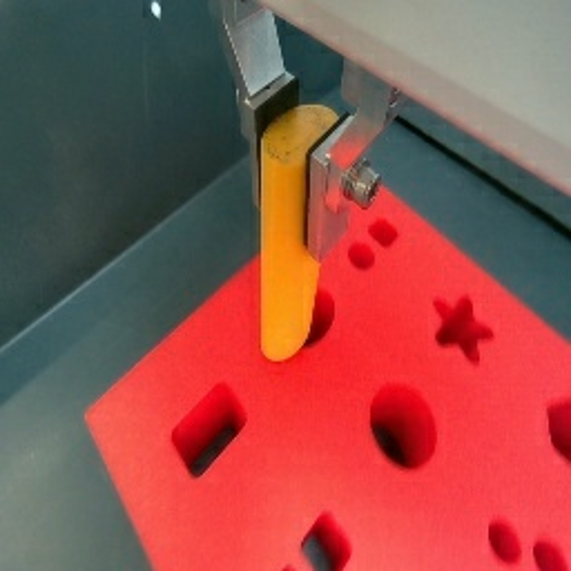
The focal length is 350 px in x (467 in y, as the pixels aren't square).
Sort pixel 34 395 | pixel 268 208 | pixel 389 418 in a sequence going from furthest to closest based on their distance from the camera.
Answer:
pixel 34 395 → pixel 389 418 → pixel 268 208

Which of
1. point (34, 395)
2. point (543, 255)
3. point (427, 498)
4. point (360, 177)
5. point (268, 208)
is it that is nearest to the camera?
point (360, 177)

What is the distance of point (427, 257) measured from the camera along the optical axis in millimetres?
237

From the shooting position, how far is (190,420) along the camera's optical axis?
0.611ft

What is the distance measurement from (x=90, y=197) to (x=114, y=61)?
7.6cm

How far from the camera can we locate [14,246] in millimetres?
234

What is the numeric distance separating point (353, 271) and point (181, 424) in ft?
0.416

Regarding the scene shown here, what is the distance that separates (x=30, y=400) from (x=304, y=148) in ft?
0.745

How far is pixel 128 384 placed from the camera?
187mm

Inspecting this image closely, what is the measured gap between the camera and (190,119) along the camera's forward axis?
0.983 feet

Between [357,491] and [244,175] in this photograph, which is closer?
[357,491]

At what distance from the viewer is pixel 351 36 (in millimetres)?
74

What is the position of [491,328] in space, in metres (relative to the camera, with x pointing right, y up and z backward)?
(0.131, -0.020, -0.212)

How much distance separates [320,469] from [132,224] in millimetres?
215

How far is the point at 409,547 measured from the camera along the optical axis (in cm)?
15.7

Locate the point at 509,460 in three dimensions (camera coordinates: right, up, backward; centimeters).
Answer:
(11.8, -6.7, -17.6)

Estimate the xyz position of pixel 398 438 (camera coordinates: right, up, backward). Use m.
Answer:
(0.074, -0.071, -0.214)

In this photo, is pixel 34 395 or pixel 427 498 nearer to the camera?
pixel 427 498

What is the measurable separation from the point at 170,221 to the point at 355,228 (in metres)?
0.165

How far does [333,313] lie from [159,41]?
20.1 centimetres

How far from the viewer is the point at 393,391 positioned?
0.646ft

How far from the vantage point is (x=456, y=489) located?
0.555ft

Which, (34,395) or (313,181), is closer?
(313,181)
